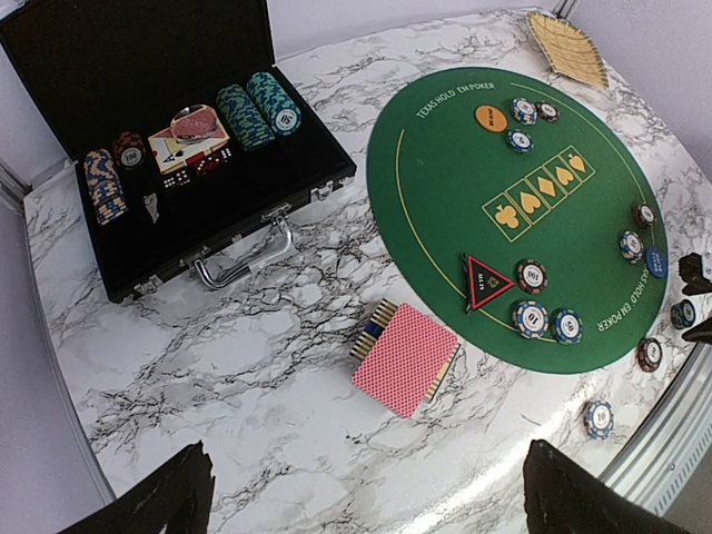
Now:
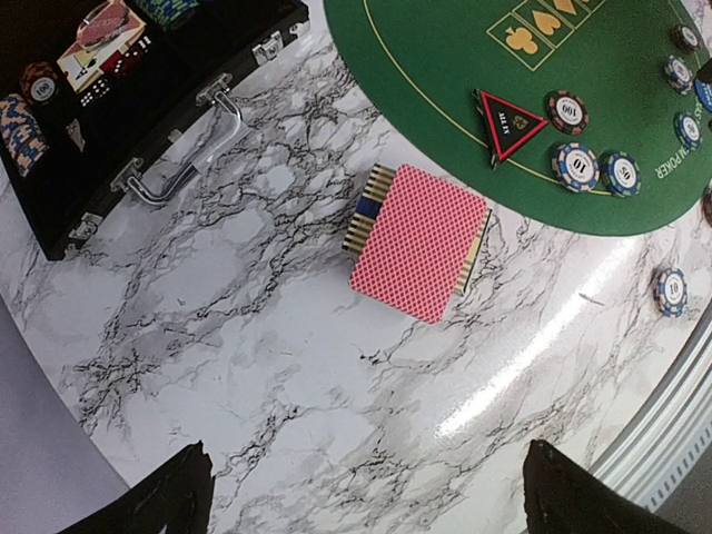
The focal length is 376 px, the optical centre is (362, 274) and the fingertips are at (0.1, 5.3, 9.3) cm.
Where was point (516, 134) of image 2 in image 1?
[489, 290]
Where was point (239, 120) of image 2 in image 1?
[290, 242]
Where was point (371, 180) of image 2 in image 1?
[378, 310]
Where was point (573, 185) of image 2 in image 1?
[526, 332]
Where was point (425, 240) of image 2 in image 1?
[410, 359]
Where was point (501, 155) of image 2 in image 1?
[474, 305]
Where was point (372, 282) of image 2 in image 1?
[368, 381]
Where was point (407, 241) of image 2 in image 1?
[397, 357]
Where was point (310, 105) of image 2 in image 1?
[343, 243]
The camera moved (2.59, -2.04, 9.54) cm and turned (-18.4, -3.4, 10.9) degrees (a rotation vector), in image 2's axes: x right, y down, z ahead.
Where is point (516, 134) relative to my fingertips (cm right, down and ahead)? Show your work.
In image 1: (489, 290)
Lens distortion: too large to triangulate
Depth ≈ 26.3 cm
Right of the camera ≈ 12.0 cm
Down from the camera ≈ -11.0 cm
From the fingertips = (right, down, depth) − fingertips = (12.0, -11.0, 26.3) − (0.1, 5.3, 9.3) = (11.9, -16.3, 17.0) cm
Is that point where the fingertips would close? no
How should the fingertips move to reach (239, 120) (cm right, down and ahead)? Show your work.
In image 1: (290, 242)
Lens distortion: too large to triangulate
Depth ≈ 25.7 cm
Right of the camera ≈ -9.3 cm
Down from the camera ≈ -11.6 cm
From the fingertips = (right, down, depth) − fingertips = (-9.3, -11.6, 25.7) − (0.1, 5.3, 9.3) = (-9.4, -16.9, 16.4) cm
Is that point where the fingertips would close? no
